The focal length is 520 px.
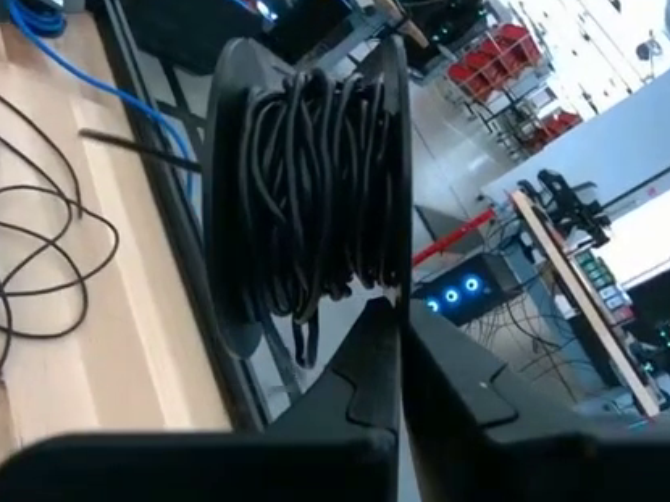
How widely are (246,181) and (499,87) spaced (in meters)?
5.185

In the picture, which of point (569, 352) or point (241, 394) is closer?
point (241, 394)

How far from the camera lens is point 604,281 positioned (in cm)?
266.9

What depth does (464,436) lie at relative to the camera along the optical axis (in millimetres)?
61

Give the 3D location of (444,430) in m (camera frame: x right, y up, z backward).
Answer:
(0.015, -0.024, -0.069)

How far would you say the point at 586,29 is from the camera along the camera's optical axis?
14.422 feet

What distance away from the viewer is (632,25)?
166.53 inches

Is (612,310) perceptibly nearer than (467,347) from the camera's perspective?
No

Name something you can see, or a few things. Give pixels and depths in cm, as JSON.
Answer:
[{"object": "black round coil", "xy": [312, 173], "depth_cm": 10.4}]

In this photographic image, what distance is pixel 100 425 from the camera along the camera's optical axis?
30.0 centimetres

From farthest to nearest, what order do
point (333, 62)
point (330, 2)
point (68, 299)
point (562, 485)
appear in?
point (333, 62) > point (330, 2) > point (68, 299) > point (562, 485)

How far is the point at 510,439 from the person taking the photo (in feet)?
0.178

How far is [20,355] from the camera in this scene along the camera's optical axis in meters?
0.284

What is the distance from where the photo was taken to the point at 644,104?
4184mm

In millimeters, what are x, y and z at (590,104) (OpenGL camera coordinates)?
(2220, 1279, -4428)

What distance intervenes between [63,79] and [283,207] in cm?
40.0

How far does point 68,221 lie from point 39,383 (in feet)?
0.374

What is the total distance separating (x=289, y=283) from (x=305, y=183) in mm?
21
